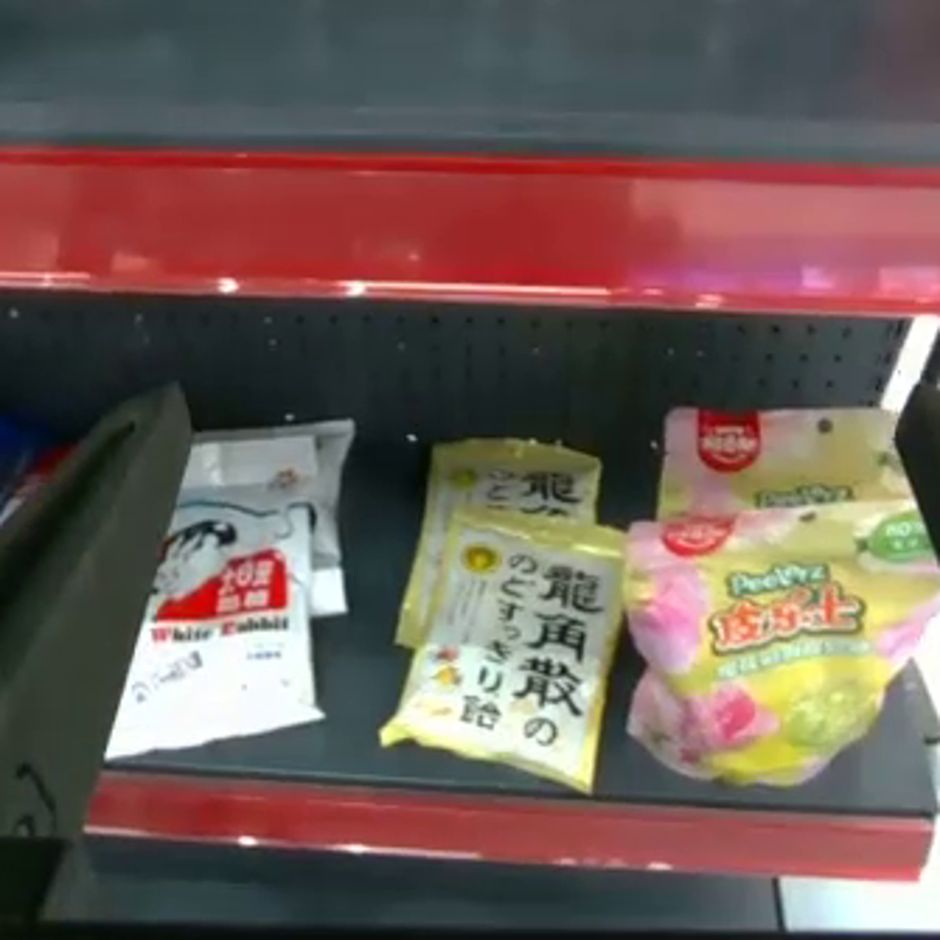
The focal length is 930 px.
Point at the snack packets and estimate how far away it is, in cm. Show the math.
Location: (514, 646)
Edges: (428, 614), (614, 658)
Size in the image = √((614 − 428)² + (658 − 614)²) = 191 px
Real size ≈ 12.5 cm
Depth = focal length × real size / size in the image = 930 × 12.5 / 191 = 60.9 cm
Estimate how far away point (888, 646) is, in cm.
50.5
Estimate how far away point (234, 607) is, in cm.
61.5
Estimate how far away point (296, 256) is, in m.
0.27
